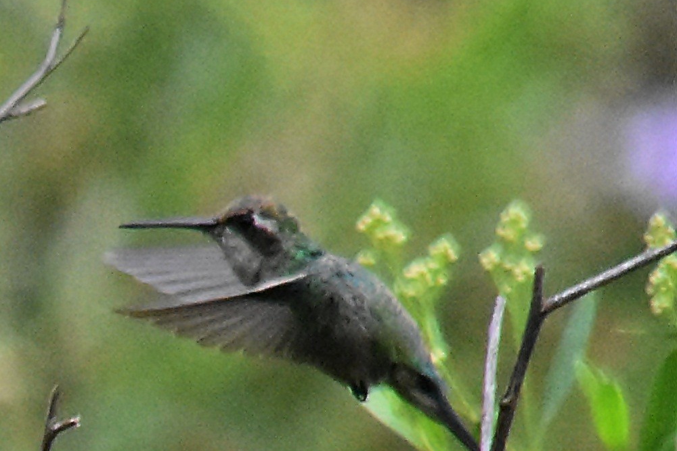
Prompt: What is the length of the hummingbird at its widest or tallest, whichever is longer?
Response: 4.3 in

